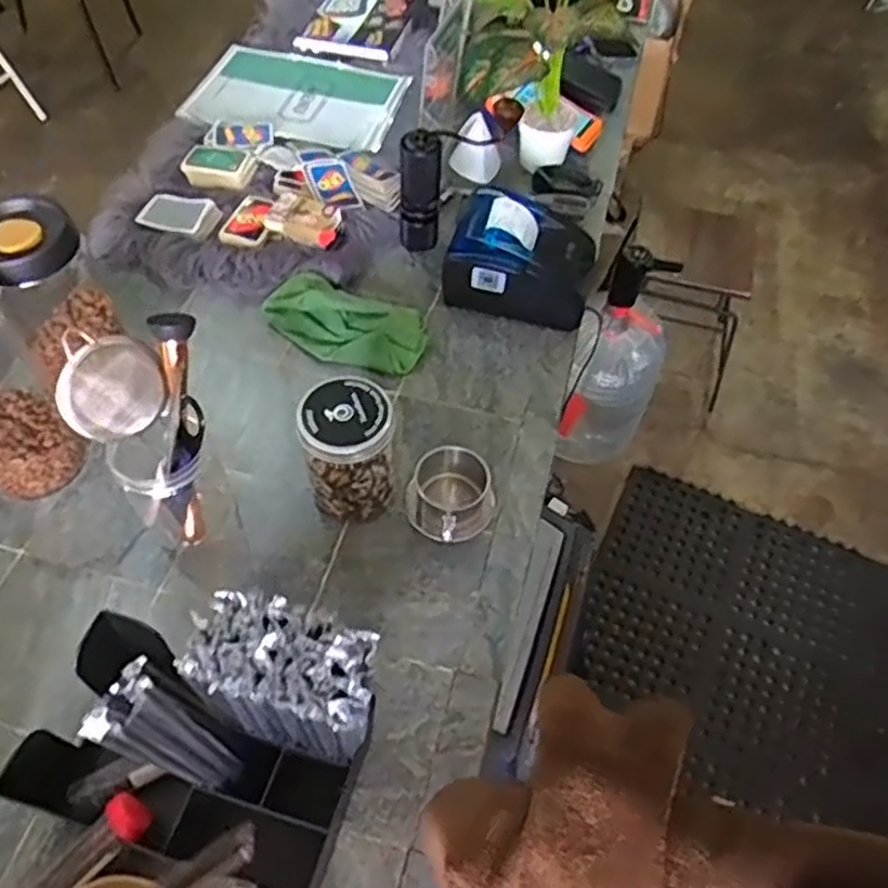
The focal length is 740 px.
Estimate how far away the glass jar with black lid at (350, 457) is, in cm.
72.5
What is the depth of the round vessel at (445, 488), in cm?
74.1
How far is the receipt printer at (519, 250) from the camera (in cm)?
91.1
